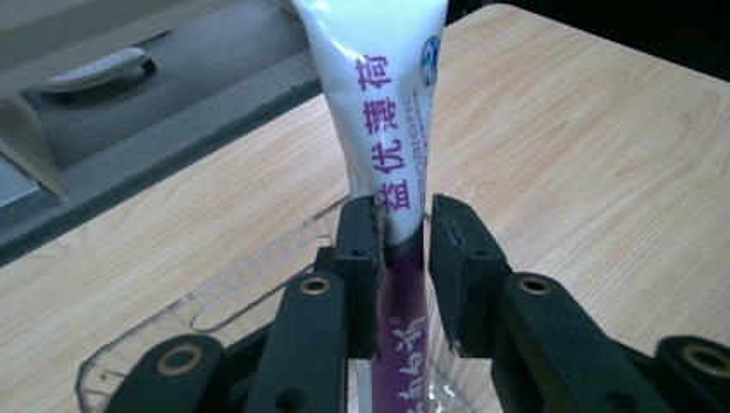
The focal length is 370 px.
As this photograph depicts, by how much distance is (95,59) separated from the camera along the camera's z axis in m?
1.02

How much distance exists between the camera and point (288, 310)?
0.211ft

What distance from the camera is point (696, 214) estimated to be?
245mm

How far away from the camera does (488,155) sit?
0.29 metres

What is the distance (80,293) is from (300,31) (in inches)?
64.20

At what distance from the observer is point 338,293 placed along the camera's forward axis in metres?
0.07

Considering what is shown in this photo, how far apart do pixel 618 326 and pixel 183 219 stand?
0.29 meters

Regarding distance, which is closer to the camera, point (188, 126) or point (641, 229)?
point (641, 229)

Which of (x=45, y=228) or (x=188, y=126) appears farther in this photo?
(x=188, y=126)

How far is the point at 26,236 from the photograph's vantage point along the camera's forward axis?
1.06 metres

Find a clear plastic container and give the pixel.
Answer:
(214,302)

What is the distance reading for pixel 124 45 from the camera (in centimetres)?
103.8

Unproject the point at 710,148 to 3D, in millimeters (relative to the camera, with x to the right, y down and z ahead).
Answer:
(260, -43, 277)

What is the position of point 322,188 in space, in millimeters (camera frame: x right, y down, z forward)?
(-31, -13, 288)

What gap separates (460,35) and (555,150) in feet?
0.62

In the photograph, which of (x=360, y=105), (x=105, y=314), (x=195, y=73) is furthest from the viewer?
(x=195, y=73)

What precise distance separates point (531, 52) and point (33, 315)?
46.8 centimetres

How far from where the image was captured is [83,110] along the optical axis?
1.42m
